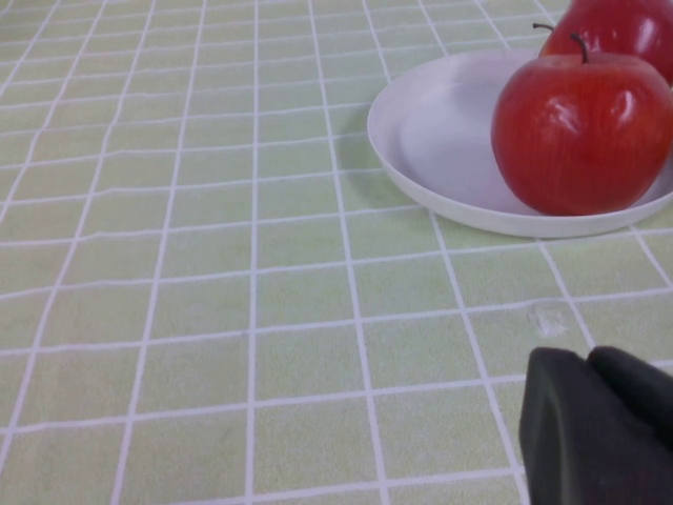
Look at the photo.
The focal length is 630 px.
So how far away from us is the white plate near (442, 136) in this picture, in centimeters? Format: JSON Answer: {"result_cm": 39.5}
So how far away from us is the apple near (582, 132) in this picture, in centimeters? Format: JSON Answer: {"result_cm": 28.3}
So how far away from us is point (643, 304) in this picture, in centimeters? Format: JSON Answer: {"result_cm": 28.4}
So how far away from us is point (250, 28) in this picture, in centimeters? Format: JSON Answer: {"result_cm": 54.5}
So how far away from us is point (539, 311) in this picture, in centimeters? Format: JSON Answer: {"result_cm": 28.5}
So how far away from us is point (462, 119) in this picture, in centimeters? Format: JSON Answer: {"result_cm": 40.8}
